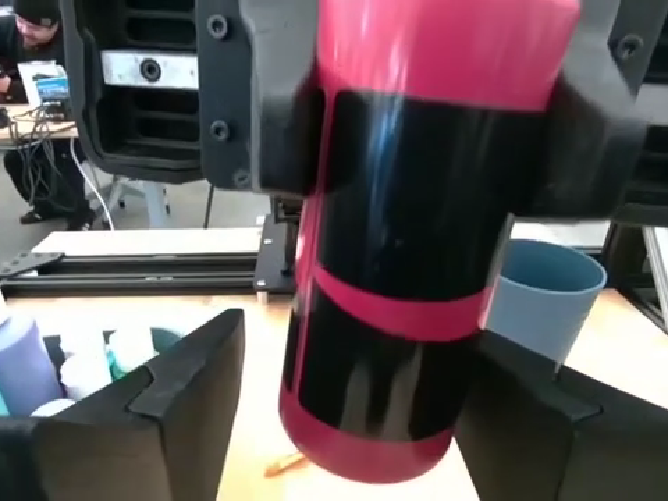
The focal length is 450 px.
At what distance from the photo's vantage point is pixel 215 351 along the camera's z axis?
81mm

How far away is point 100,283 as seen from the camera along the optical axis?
1.662 ft

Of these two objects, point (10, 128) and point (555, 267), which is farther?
point (10, 128)

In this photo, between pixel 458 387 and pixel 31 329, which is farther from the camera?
pixel 31 329

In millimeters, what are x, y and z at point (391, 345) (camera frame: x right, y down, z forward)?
(8, 13, 64)

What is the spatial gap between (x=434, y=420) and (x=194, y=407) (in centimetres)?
3.8

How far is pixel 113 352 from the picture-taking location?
0.924 feet

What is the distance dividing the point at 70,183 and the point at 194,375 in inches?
90.25

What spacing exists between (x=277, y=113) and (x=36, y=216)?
3.23 meters

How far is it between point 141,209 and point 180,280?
2.45 metres

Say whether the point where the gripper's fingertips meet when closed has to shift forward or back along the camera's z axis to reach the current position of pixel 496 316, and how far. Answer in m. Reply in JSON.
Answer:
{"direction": "forward", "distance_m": 0.236}

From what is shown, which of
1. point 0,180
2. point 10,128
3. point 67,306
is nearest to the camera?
point 67,306

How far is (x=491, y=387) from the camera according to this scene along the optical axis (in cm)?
7.9

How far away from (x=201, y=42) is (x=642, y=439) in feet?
0.37

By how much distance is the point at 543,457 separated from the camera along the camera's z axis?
6.6 centimetres

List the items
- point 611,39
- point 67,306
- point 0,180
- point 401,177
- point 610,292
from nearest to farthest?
point 401,177 < point 611,39 < point 67,306 < point 610,292 < point 0,180

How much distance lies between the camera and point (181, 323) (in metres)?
0.47

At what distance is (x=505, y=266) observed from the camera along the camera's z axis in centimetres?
38.3

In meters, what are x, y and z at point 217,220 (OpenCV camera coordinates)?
(-0.724, -0.185, 2.750)

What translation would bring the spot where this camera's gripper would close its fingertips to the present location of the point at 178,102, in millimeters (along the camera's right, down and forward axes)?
(-48, -65, 24)

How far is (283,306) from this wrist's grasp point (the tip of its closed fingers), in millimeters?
398

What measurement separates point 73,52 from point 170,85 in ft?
0.09

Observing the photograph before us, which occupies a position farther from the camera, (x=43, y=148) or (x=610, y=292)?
(x=43, y=148)

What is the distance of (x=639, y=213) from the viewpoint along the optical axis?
12.7cm

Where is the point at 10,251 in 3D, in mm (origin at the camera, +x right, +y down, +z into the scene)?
(-1842, 4, 2405)

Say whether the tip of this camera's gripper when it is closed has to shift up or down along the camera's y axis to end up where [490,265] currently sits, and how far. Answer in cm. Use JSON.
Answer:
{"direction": "up", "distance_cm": 1.8}

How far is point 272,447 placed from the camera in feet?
1.11
